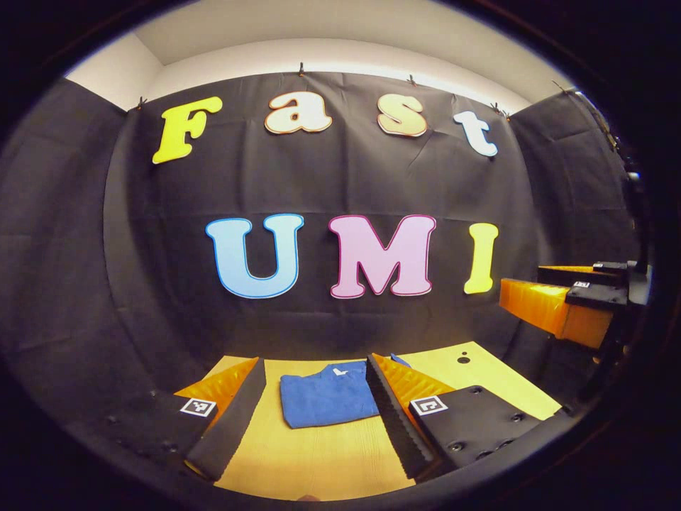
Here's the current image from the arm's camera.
> Along the viewing direction, how far away is the blue garment near <324, 401>?
That's 48 cm.
> How far off is the spot at pixel <219, 165> from whoever took this picture?
The spot at pixel <219, 165> sits about 64 cm away.
> Between the spot at pixel <323, 180> and the blue garment near <324, 401>, how far is it?
Best guess: 73 cm.
